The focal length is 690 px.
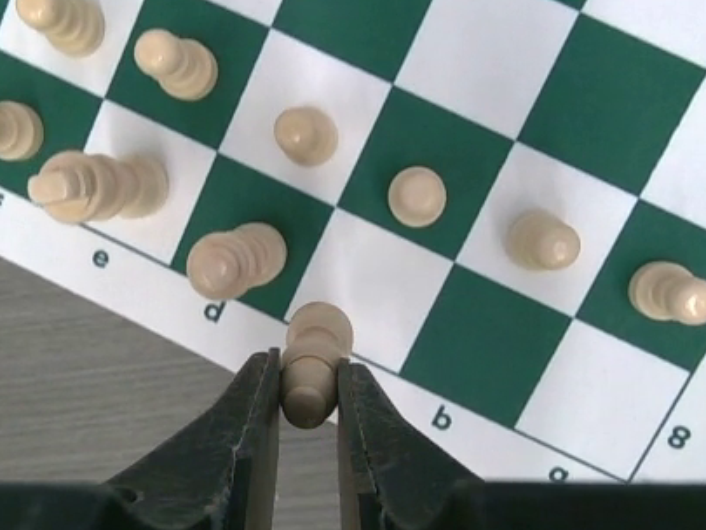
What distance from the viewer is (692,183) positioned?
188 millimetres

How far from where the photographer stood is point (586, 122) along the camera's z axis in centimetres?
18.8

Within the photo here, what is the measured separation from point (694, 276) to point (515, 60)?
7.3 cm

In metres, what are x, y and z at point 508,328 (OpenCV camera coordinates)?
(0.044, 0.018, 0.195)

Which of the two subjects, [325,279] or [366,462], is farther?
[325,279]

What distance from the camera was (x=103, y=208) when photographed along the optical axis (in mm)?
157

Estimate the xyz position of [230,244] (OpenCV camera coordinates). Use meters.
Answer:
(-0.027, -0.004, 0.152)

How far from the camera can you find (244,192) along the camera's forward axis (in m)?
0.20

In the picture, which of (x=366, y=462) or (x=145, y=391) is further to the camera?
(x=145, y=391)

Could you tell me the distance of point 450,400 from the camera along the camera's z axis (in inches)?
7.79

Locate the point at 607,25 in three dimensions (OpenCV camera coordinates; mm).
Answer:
(67, -63, 185)

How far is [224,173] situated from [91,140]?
1.59 inches

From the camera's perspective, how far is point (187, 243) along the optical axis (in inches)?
7.78

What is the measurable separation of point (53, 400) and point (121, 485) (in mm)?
146

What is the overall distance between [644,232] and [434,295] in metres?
0.06

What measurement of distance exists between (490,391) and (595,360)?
1.20 inches

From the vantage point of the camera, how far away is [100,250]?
0.653 feet

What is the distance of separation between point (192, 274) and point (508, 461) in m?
0.11

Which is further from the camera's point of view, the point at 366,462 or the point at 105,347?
the point at 105,347

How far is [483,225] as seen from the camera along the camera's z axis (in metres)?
0.19

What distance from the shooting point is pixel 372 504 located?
2.83 inches
